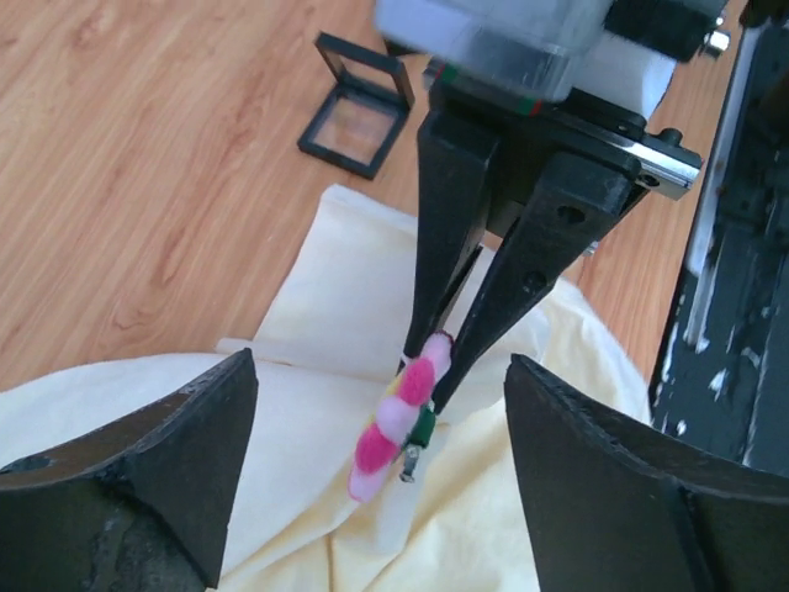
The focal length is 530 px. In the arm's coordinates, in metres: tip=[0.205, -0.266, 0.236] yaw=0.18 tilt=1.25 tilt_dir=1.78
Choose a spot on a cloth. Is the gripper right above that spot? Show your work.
Cloth: pixel (435, 537)
Spot straight below the gripper: (405, 443)
Error right in the image: about 0.019 m
Error up in the image: about -0.057 m
Image right, in the arm's axes = (cos(yaw), sin(yaw)) = (cos(0.18), sin(0.18)) = (0.984, 0.179)
Image up, in the arm's axes = (-sin(yaw), cos(yaw)) = (-0.179, 0.984)
Move = error right * image right + error up * image up = 0.019 * (0.984, 0.179) + (-0.057) * (-0.179, 0.984) = (0.029, -0.053) m
New position = tip + move = (0.205, -0.266) + (0.029, -0.053) = (0.234, -0.319) m
Length of the move = sqrt(0.029^2 + (-0.053)^2) = 0.060 m
Lined up (within 0.02 m)? 0.060 >= 0.02, so no
